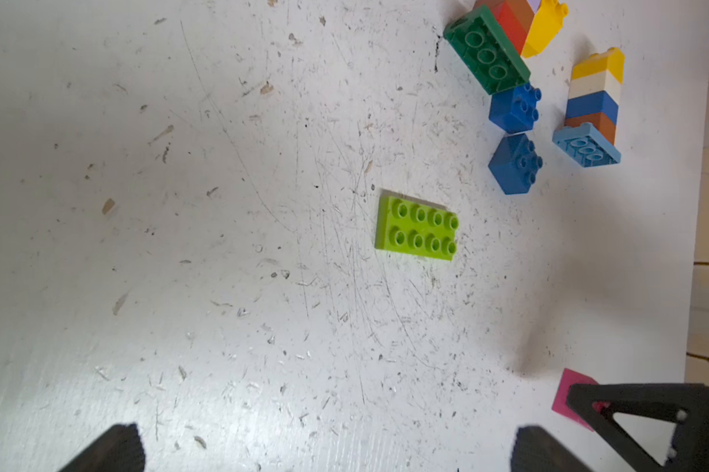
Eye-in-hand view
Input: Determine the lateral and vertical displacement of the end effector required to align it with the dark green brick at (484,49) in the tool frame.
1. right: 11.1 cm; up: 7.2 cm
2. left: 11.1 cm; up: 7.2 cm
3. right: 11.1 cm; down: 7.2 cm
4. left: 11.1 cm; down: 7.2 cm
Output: 1. right: 11.1 cm; up: 7.2 cm
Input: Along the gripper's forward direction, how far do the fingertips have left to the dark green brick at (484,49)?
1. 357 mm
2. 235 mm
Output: 2. 235 mm
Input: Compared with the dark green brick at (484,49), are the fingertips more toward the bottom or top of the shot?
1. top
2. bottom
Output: 2. bottom
